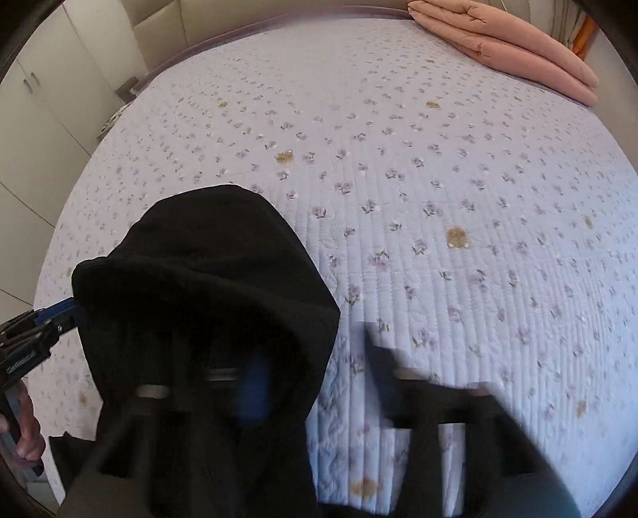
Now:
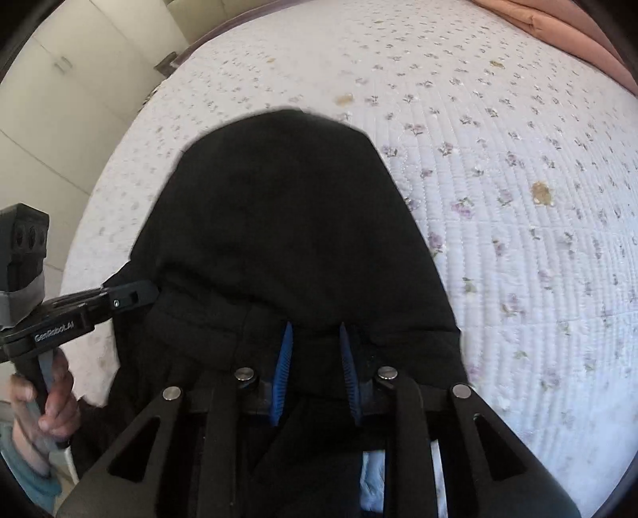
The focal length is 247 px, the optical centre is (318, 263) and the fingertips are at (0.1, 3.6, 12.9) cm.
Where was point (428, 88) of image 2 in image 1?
[360, 141]
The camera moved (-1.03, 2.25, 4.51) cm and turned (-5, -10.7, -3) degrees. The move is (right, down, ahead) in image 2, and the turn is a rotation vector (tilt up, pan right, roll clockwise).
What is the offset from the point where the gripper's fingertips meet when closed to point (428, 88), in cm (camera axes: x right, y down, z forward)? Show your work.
Match in image 1: (360, 141)
Lens distortion: too large to triangulate
Depth by eye ≈ 19.2 cm
Right of the camera ≈ 11.5 cm
Down from the camera ≈ -18.4 cm
From the fingertips = (right, down, depth) − fingertips = (11.5, -18.4, 19.2) − (0.1, 3.6, 12.9) = (11.4, -22.0, 6.3) cm
Between the fingers? no
